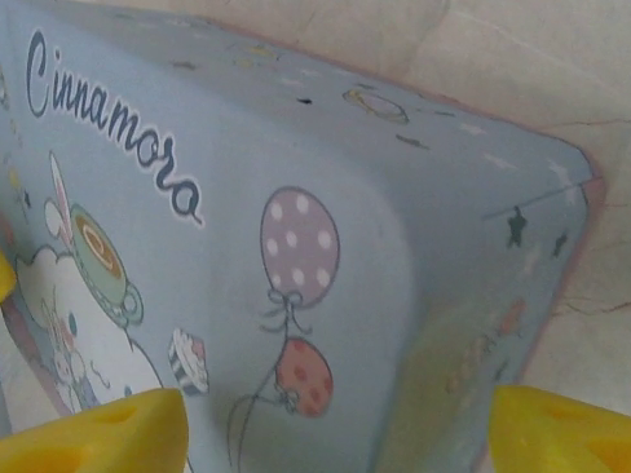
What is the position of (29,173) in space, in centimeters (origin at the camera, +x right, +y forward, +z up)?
(-8.4, 15.0, 1.8)

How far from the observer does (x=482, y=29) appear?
12.1 cm

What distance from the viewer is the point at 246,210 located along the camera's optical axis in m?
0.081

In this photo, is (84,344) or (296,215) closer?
(296,215)

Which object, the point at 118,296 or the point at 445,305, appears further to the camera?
the point at 118,296

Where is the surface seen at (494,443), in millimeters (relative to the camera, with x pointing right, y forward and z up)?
(32, 91, -37)

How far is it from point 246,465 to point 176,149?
0.060 metres

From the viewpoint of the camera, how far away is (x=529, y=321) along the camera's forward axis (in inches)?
4.37

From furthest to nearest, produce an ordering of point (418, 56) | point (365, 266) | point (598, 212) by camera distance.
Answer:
1. point (418, 56)
2. point (598, 212)
3. point (365, 266)

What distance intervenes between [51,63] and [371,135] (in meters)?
0.088

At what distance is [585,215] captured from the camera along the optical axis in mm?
104

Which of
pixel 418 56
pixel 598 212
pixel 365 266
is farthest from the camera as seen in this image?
pixel 418 56

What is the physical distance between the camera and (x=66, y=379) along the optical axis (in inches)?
6.42

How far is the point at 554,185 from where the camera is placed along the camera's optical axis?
0.091 metres

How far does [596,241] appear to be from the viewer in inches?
4.43

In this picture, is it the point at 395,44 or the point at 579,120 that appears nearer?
the point at 579,120

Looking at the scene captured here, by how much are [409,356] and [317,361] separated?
1.5 centimetres

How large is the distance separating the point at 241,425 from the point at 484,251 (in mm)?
55

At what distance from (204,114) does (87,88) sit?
4.3cm

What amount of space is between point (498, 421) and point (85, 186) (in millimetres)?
103

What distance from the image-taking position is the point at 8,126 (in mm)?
154

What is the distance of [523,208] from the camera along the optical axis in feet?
0.264

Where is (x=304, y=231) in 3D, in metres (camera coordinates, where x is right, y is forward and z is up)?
(-0.002, 0.073, 0.001)
